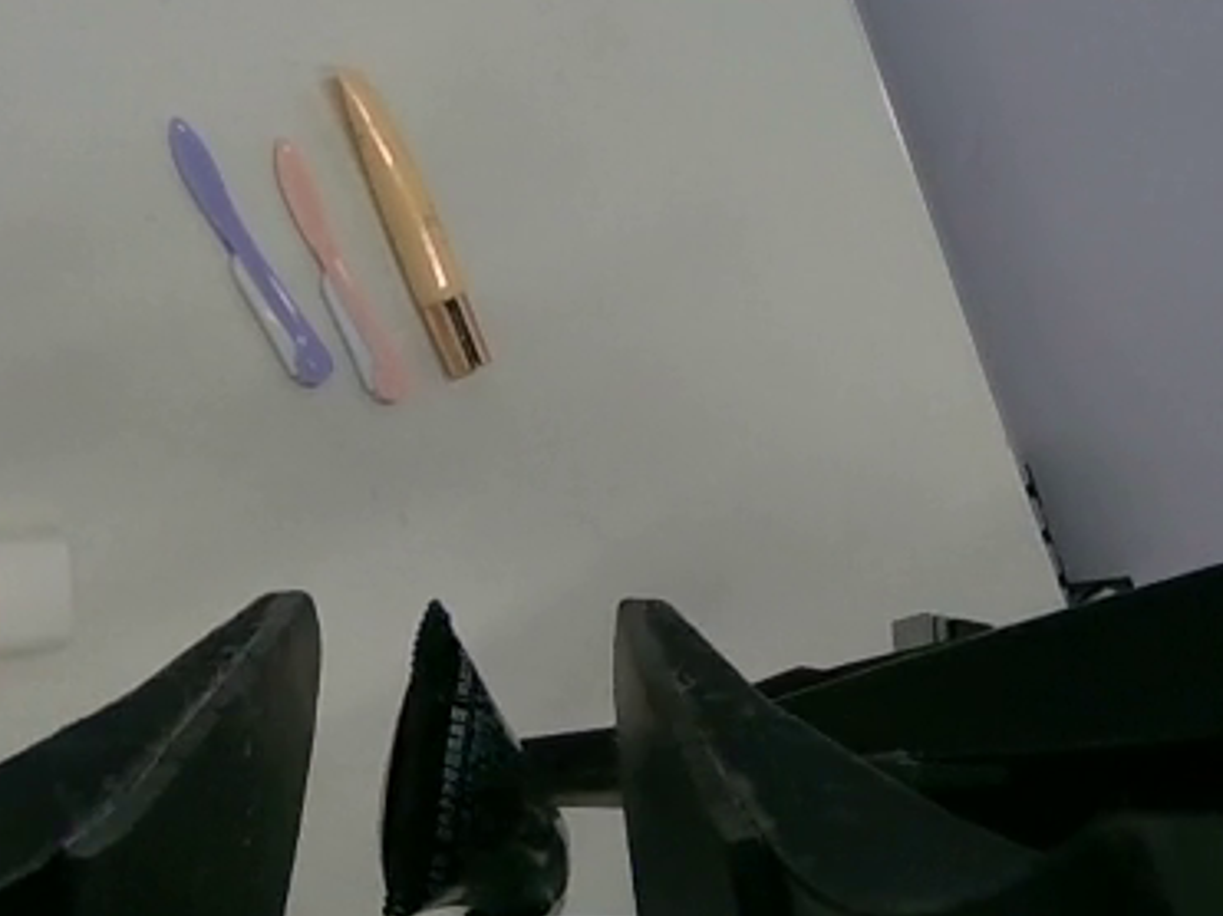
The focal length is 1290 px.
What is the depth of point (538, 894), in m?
0.166
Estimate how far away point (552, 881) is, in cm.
16.7
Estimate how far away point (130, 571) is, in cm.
41.6
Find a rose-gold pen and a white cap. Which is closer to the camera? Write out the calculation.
Rose-gold pen: at (413, 222), depth ≈ 49.1 cm
White cap: at (28, 594), depth ≈ 38.4 cm
Compare the depths: 38.4 < 49.1
Closer to the camera: white cap
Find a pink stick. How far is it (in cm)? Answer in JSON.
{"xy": [337, 268], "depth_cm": 48.0}
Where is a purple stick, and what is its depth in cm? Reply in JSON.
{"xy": [248, 252], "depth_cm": 45.6}
